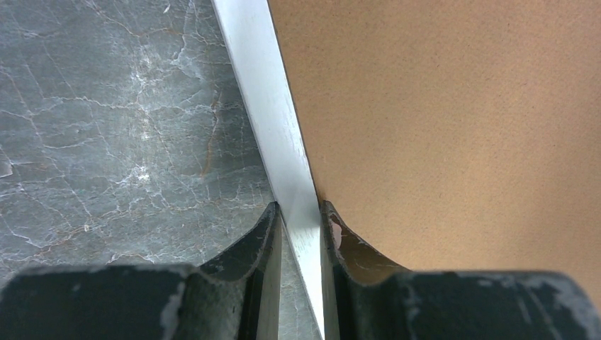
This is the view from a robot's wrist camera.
Query: Estimate how far from the lens the spot at 89,297 is. In centimetres, please.
Result: 3.3
Query: What's the distance from my viewpoint to the spot at 54,35? In centimetres, please.
Result: 11.5
Query: Say the depth of the spot at 163,193. In centimetres, please.
Result: 14.8
